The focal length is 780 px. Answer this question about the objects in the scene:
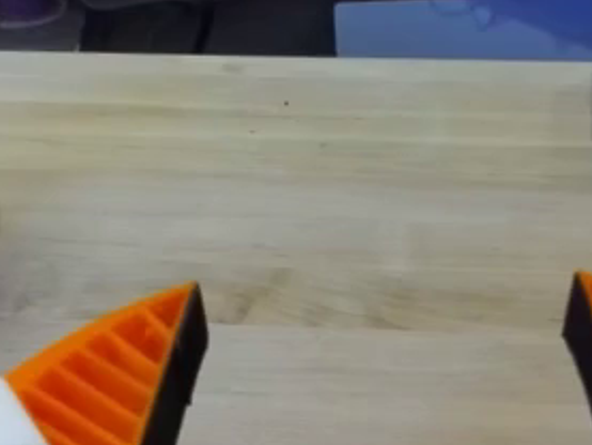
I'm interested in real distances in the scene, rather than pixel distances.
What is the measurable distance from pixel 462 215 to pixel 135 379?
13.47 inches

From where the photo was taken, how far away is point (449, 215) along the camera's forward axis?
46.8 cm

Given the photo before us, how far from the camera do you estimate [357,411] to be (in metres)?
0.35

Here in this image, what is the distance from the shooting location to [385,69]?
62.7cm

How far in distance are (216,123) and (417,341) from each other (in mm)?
255

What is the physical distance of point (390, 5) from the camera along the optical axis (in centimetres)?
150.9

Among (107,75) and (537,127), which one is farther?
(107,75)

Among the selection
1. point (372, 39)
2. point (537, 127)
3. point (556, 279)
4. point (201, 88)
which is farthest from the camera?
point (372, 39)

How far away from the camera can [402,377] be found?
1.207 feet

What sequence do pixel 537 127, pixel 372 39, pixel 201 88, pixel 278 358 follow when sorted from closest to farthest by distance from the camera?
1. pixel 278 358
2. pixel 537 127
3. pixel 201 88
4. pixel 372 39

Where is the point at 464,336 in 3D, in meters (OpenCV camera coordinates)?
(0.085, 0.058, 0.387)

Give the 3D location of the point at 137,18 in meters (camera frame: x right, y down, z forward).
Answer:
(-0.309, -0.404, 1.607)

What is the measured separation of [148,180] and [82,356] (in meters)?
0.37

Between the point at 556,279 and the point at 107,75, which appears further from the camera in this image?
the point at 107,75

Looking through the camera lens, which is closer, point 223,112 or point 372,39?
point 223,112

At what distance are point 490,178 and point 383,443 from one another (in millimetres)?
220

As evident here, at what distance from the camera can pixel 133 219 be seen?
484mm

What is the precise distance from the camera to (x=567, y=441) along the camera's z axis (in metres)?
0.33

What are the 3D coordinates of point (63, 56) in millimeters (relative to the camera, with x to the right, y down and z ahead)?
(-190, -136, 674)

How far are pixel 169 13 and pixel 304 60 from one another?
1033 millimetres

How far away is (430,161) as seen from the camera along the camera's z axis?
1.696 feet

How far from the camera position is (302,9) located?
1.66 meters

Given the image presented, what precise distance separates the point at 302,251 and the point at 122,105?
0.23m
